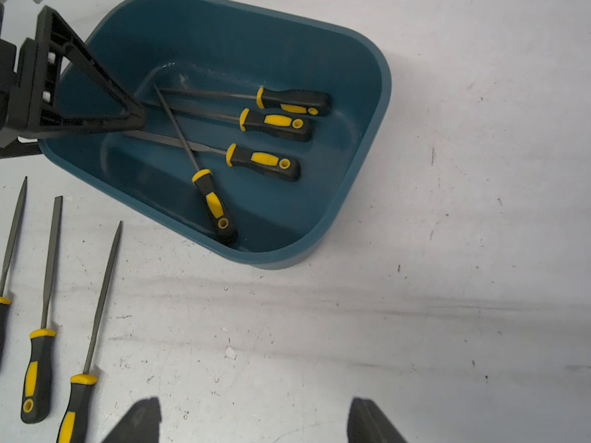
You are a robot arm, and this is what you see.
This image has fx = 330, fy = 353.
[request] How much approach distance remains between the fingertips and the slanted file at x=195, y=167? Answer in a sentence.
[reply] The slanted file at x=195, y=167 lies ahead of the gripper tips, along the gripper axis, by 21.8cm.
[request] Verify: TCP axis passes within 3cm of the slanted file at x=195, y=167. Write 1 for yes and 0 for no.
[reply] 0
